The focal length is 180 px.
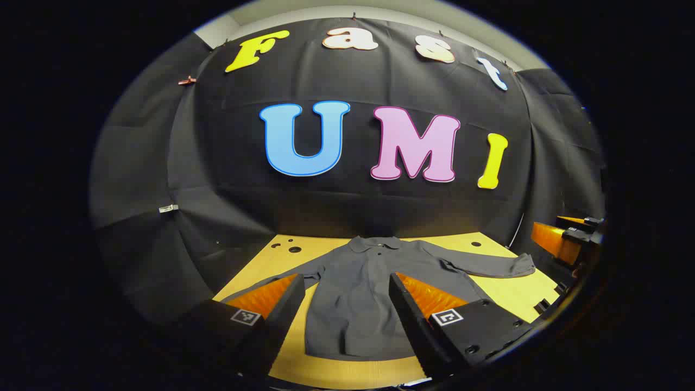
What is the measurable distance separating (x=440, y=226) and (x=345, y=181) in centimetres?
50.3

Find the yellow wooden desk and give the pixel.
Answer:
(511,293)

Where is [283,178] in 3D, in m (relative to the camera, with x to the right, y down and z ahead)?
(-0.252, -0.094, 0.649)

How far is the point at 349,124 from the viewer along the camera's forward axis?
0.554m

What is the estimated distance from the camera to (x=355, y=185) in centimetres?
65.3

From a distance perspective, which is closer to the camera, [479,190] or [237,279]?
[237,279]

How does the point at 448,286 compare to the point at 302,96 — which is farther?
the point at 302,96

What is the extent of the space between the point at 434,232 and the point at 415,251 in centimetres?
21.7

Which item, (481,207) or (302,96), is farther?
(481,207)

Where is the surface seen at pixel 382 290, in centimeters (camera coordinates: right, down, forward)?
(9.9, 28.9, 42.3)

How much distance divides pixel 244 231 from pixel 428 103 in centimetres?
102.4

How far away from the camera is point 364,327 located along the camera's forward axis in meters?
0.287

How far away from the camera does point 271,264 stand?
56.2 centimetres

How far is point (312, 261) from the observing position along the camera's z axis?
22.47 inches

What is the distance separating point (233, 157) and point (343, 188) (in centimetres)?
49.8

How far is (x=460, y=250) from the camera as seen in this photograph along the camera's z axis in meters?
0.609

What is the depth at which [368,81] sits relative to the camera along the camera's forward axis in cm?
48.1

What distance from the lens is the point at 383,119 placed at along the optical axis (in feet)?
1.739
